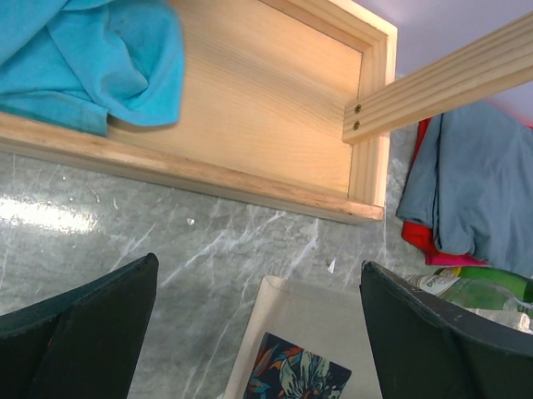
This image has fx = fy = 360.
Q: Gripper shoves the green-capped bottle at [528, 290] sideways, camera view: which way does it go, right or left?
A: Right.
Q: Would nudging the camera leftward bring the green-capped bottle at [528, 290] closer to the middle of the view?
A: No.
